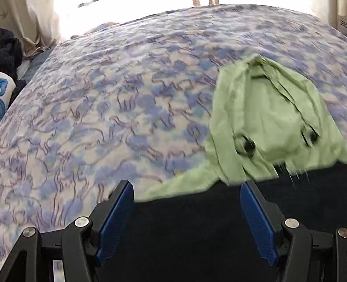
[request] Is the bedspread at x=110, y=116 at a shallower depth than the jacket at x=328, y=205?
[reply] no
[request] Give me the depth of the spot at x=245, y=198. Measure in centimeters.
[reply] approximately 10.3 centimeters
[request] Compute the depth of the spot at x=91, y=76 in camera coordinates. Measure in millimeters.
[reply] approximately 526 millimeters
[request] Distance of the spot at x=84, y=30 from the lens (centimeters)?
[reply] approximately 98.5 centimeters
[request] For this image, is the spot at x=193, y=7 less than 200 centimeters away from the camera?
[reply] yes
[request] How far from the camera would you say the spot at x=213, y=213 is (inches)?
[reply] approximately 8.6 inches
